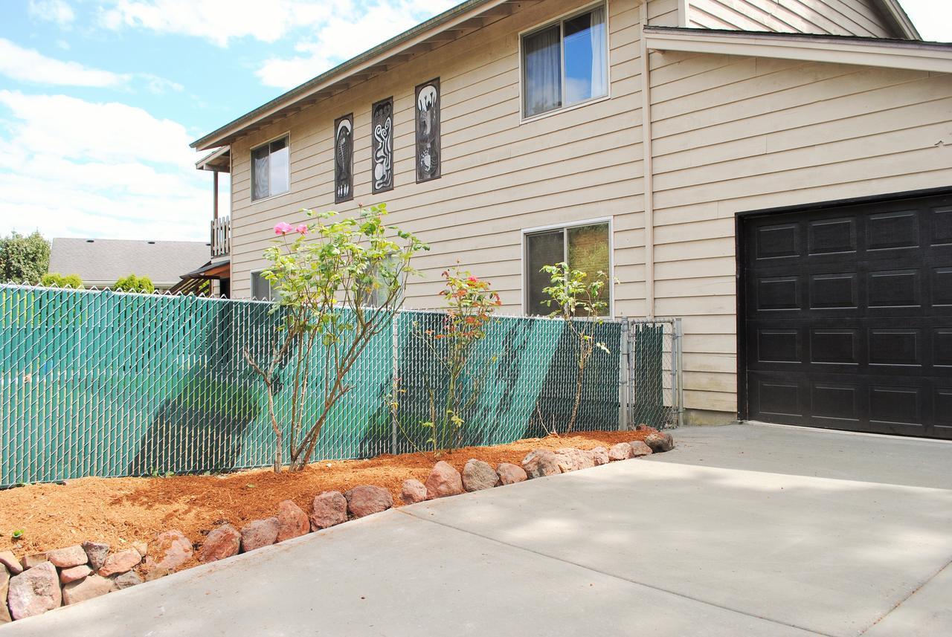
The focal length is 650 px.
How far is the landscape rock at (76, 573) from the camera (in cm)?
287.5
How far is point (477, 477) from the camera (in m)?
4.609
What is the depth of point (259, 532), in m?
3.439
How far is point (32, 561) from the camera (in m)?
2.861
